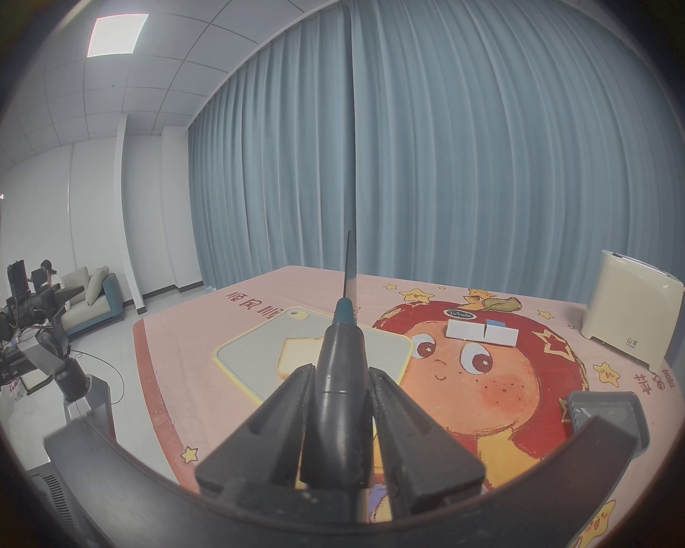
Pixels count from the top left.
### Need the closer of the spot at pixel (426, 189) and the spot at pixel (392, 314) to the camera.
spot at pixel (392, 314)

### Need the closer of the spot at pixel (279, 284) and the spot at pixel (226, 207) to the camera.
spot at pixel (279, 284)

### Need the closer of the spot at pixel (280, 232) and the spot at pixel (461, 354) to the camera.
spot at pixel (461, 354)

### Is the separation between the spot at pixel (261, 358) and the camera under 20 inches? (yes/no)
Yes

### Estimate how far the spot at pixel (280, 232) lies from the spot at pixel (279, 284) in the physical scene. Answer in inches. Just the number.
39.6

